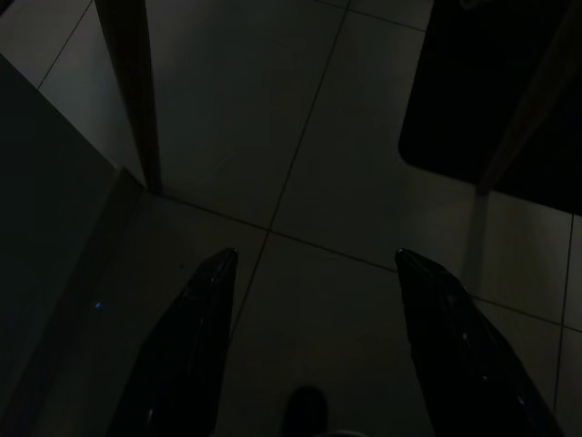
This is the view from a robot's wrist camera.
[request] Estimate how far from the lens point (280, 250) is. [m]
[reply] I'd say 0.755 m.
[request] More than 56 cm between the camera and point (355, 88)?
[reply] yes
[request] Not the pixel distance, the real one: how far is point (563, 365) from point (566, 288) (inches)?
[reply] Approximately 6.0 in.
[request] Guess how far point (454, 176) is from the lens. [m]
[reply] Close to 0.808 m.
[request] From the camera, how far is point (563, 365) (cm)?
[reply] It's about 68.1 cm away.
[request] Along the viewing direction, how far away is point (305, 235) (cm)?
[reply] I'd estimate 76.5 cm.
